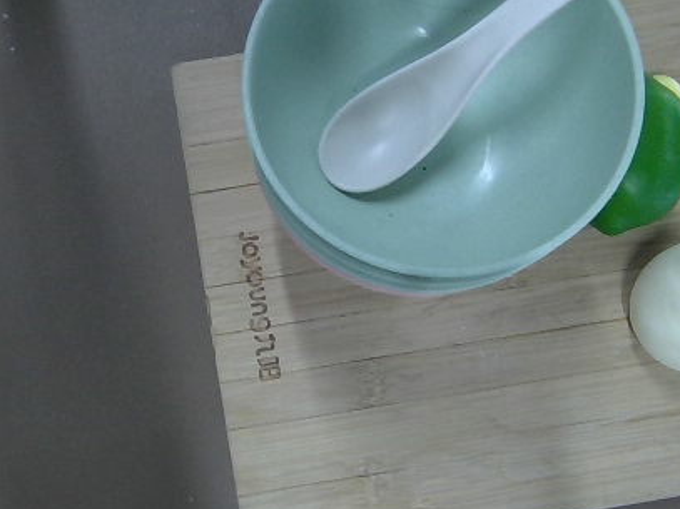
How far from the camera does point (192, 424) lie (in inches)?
14.23

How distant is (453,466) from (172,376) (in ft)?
0.45

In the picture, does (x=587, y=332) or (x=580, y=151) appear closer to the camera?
(x=580, y=151)

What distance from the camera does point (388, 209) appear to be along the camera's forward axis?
306 millimetres

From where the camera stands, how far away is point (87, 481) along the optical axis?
35.6 cm

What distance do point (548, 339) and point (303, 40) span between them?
0.18 meters

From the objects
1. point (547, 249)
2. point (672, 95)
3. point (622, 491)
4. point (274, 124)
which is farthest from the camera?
point (622, 491)

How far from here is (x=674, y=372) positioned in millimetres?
370

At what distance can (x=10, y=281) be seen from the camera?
36.3 centimetres

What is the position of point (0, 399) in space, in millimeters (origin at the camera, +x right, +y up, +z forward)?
(-162, -69, 357)

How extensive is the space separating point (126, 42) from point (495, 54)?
18.9 cm

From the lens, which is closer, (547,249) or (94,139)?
(547,249)

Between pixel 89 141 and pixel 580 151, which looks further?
pixel 89 141

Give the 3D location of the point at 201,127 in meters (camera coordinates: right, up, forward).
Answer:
(-0.065, 0.060, 0.364)

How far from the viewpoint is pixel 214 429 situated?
0.36 m

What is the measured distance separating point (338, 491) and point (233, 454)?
0.169 feet

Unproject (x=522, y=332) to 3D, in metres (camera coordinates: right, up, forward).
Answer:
(0.085, -0.037, 0.366)

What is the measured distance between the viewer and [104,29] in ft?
1.24

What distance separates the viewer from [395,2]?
312mm

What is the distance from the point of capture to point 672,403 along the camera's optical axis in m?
0.37

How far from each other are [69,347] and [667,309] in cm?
27.3

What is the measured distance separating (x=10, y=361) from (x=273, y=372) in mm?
126

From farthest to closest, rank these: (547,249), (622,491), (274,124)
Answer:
1. (622,491)
2. (274,124)
3. (547,249)
